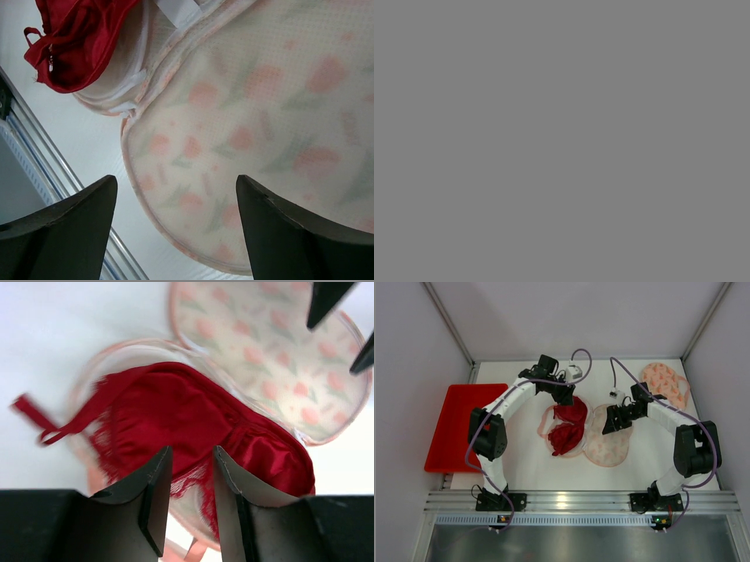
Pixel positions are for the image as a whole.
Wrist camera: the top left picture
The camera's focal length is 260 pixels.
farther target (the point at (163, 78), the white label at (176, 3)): point at (163, 78)
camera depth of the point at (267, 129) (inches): 7.4
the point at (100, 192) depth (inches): 4.7
